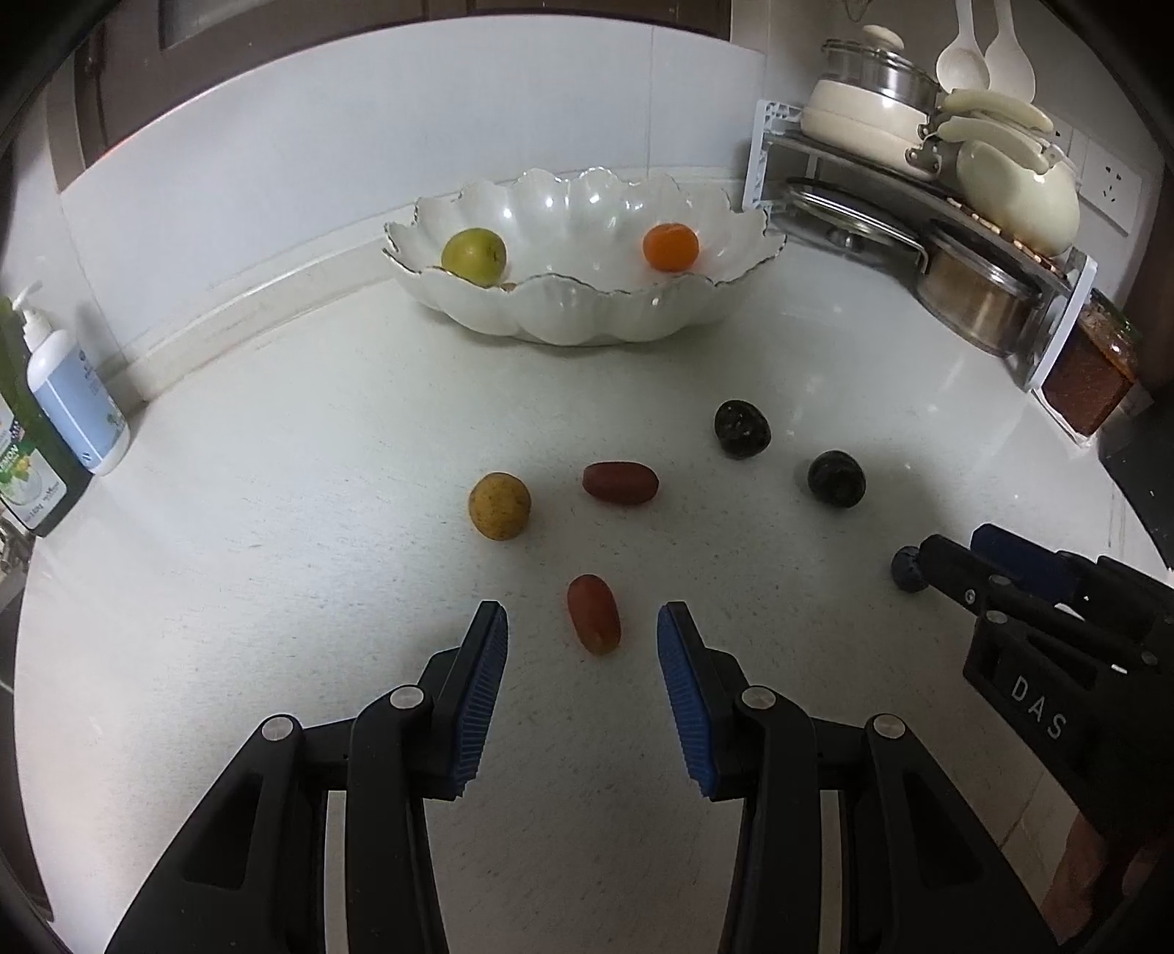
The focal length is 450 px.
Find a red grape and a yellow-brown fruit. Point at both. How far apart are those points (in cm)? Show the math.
Red grape: at (592, 612), depth ≈ 15.5 cm
Yellow-brown fruit: at (498, 505), depth ≈ 17.5 cm
Difference in the image plane ≈ 5.2 cm
Depth difference = 17.5 - 15.5 = 2.0 cm
Distance = sqrt(difference in the image plane^2 + depth difference^2) = sqrt(5.2^2 + 2.0^2) = 5.6 cm
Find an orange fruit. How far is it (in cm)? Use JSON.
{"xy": [671, 246], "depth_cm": 30.8}
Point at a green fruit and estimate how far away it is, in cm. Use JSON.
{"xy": [475, 255], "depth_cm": 27.9}
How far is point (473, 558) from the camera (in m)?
0.182
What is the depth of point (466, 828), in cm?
11.7
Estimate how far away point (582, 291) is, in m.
0.194
